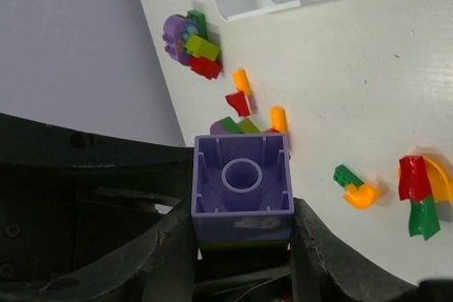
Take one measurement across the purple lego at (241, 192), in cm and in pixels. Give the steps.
Real size ≈ 3.6 cm
Edge pixels: (240, 135), (243, 240)
Size in the image = sqrt((243 - 240)^2 + (240 - 135)^2) = 105 px
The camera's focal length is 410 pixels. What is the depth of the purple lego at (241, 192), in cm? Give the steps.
Distance from the camera = focal length * real size / size in the image = 410 * 3.6 / 105 = 14.1 cm
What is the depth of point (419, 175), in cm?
31.3
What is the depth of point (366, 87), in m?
0.346
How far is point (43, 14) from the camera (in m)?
0.676
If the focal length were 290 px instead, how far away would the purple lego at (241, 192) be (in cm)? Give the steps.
Distance from the camera = focal length * real size / size in the image = 290 * 3.6 / 105 = 9.9 cm
